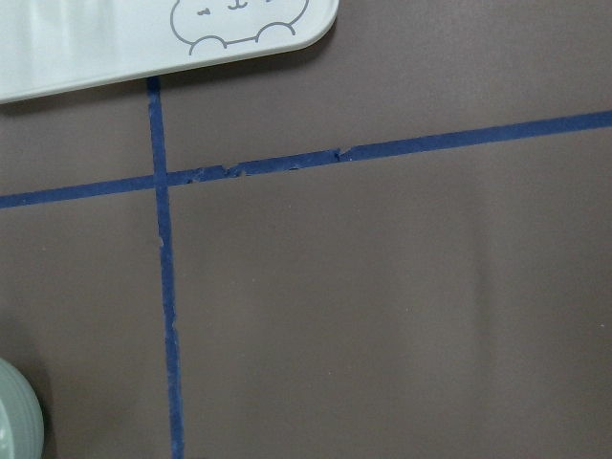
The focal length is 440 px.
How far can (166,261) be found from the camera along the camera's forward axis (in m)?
0.319

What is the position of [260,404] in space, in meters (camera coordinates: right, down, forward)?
(-0.032, 0.120, 0.301)

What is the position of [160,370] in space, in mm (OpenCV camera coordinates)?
(-105, 102, 315)

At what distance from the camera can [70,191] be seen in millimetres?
337

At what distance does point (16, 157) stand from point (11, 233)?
2.37 inches

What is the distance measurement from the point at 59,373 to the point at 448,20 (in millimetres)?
374

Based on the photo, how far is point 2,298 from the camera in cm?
34.1

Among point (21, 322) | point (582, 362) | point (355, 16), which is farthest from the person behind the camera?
point (21, 322)

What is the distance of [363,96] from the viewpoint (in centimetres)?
30.2

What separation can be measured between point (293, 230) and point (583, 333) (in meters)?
0.193

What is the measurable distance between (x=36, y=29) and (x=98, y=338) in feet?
0.813

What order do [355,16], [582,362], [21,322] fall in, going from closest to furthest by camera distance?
[582,362], [355,16], [21,322]

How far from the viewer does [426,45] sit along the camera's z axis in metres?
0.297

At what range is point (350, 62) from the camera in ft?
1.001

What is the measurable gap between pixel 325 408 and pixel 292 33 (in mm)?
258

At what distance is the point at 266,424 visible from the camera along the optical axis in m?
0.300

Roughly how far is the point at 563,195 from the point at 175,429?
11.90 inches

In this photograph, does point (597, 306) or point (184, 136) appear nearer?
point (597, 306)

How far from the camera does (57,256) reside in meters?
0.335

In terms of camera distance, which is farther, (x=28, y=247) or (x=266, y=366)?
(x=28, y=247)

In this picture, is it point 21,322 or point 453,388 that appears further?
point 21,322

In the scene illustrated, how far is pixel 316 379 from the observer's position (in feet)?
0.971

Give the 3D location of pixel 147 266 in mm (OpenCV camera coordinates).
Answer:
(-116, 28, 322)
